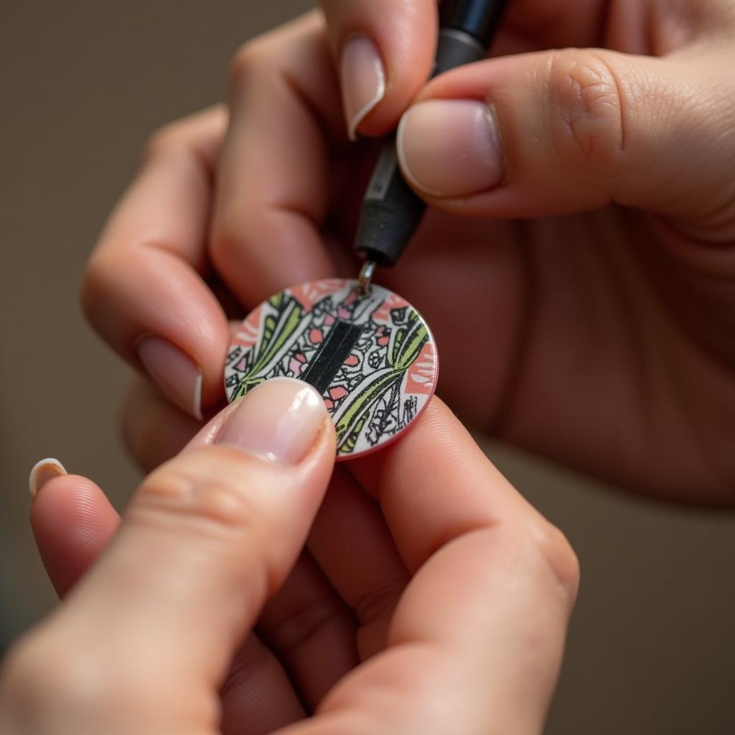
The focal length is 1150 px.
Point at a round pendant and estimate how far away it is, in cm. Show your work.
Position in the image: (341, 357)
Opposite edges: (242, 323), (433, 389)
Apparent size = sqrt((433 - 242)**2 + (389 - 323)**2) = 202 px
Actual size ~ 2.8 cm
Depth = focal length * actual size / apparent size = 1150 * 2.8 / 202 = 15.9 cm
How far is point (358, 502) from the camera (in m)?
0.161
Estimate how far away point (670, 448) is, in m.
0.212
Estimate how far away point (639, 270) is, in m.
0.208
